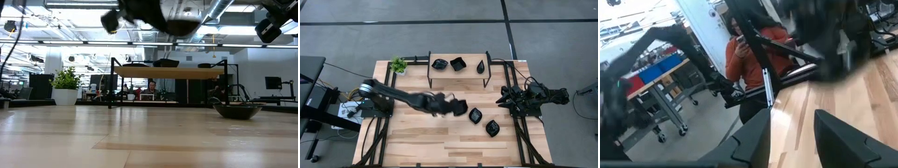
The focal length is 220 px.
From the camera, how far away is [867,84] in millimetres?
566

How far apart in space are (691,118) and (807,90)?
11.631ft

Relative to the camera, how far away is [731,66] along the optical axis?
4.611 feet

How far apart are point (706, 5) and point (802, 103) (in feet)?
13.167

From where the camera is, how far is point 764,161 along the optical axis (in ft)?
0.284

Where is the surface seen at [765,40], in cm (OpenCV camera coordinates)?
(6.2, -16.0, 79.2)

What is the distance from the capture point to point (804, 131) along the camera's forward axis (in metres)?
0.531

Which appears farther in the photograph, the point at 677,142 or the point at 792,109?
the point at 677,142

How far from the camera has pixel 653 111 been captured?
370.3 centimetres

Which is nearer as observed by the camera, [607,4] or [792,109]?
[792,109]

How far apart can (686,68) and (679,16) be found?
1.084m

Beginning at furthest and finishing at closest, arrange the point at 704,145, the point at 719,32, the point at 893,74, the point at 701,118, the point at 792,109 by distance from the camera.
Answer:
the point at 719,32 > the point at 701,118 > the point at 704,145 > the point at 792,109 > the point at 893,74

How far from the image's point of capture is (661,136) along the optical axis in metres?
3.734

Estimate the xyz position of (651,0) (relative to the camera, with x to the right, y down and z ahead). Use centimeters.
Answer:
(-182.9, -159.5, 432.8)

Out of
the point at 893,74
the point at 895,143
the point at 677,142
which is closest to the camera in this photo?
the point at 895,143

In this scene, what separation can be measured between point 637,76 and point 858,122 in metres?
3.331

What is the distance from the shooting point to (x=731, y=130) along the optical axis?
280.3cm

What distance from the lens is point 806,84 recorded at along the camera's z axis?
778 mm

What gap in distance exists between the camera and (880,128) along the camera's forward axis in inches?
16.07

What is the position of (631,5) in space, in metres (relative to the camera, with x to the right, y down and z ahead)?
(-2.148, -1.446, 4.231)

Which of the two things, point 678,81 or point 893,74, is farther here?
point 678,81

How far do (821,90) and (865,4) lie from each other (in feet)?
2.410

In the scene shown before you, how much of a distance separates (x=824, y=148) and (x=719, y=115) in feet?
11.240
